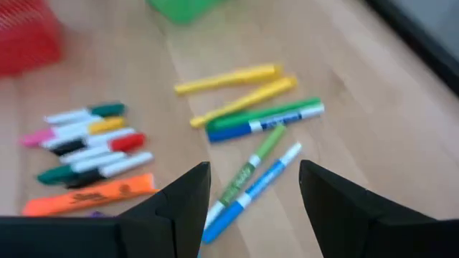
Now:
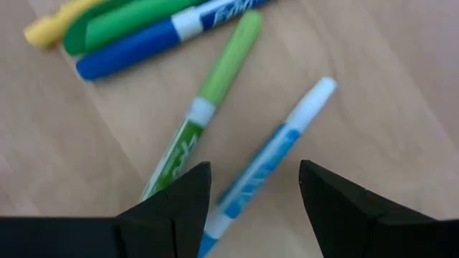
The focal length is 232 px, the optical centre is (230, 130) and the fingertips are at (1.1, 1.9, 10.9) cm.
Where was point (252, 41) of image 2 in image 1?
[280, 134]
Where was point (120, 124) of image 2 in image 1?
[218, 161]
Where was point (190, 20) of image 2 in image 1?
[256, 125]
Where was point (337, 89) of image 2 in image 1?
[318, 158]
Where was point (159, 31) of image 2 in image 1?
[244, 127]
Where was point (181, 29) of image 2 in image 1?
[252, 127]
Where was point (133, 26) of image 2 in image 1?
[233, 124]
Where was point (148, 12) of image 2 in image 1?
[241, 120]
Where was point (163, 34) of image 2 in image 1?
[245, 128]
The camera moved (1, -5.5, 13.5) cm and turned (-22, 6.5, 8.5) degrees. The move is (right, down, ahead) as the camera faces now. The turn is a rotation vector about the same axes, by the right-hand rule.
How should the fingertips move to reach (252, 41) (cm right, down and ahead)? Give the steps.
In image 1: (280, 134)
Lens distortion: small
With the camera's turn undone = (280, 134) rotated by (22, -6.5, -8.5) degrees = (249, 36)
Parallax in y = 36 - 41 = -5 px, too small to triangulate
Estimated depth ≈ 10.9 cm
Right of the camera = (x - centre x) × depth / focal length = (252 - 230) × 10.9 / 232 = 1.0 cm
Down from the camera = (y - centre y) × depth / focal length = (41 - 130) × 10.9 / 232 = -4.2 cm
From the fingertips = (right, down, depth) - fingertips = (1.0, -4.2, 10.9) - (1.1, 1.9, 10.9) = (-0.1, -6.1, 0.0) cm
Would closing now pinch that exact spot? no
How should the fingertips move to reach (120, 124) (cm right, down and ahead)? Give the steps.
In image 1: (218, 161)
Lens distortion: small
With the camera's turn undone = (218, 161) rotated by (22, -6.5, -8.5) degrees = (189, 74)
Parallax in x = 189 - 120 = 69 px
Pixels from centre = 189 - 230 = -41 px
Depth = (focal length × move right - pixels from centre × move ahead) / parallax = (232 × 1 - (-41) × 13.5) / 69 = (232 - (-553.5)) / 69 = 785.5 / 69 = 11.4 cm
Right of the camera = (x - centre x) × depth / focal length = (120 - 230) × 11.4 / 232 = -5.4 cm
Down from the camera = (y - centre y) × depth / focal length = (124 - 130) × 11.4 / 232 = -0.3 cm
From the fingertips = (right, down, depth) - fingertips = (-5.4, -0.3, 11.4) - (1.1, 1.9, 10.9) = (-6.5, -2.2, 0.5) cm
Would closing now pinch that exact spot? no
